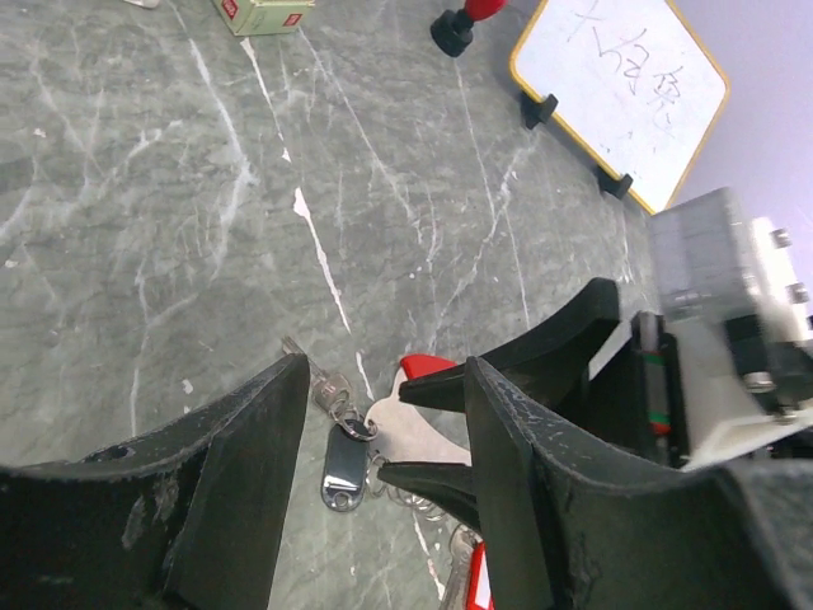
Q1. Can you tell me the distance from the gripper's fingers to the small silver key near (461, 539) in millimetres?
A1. roughly 200 mm

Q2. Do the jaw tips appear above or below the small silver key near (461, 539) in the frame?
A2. above

